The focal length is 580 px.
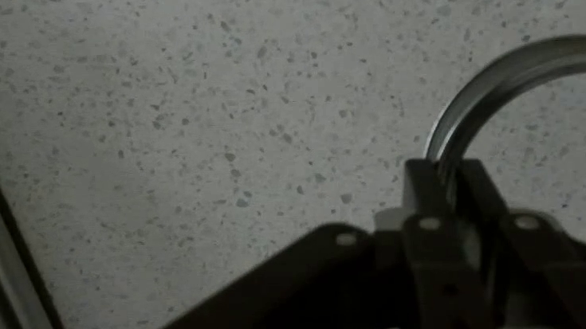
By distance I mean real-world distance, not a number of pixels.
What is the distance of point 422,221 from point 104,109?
0.513 ft

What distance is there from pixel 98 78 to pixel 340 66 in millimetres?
95

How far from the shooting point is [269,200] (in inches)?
9.79

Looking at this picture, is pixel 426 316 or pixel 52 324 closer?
pixel 426 316

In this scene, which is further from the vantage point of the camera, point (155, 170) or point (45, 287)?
point (45, 287)

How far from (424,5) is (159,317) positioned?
0.18m

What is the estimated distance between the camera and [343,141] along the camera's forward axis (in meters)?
0.24

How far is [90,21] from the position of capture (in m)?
0.23

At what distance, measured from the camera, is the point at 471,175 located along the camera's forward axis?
0.15 m

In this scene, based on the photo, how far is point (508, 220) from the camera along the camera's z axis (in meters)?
0.13

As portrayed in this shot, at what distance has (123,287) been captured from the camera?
267mm

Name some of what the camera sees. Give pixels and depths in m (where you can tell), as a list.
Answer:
- round metal ring (577,52)
- counter (219,113): 0.237 m

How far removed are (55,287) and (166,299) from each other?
4.9 cm

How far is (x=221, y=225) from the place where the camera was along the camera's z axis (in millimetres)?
254

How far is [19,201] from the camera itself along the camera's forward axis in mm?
256

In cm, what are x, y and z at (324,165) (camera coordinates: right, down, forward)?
(1.3, 0.0, 24.2)

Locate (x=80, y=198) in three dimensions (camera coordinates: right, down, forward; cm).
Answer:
(-8.8, 1.4, 25.4)

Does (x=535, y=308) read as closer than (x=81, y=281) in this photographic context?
Yes
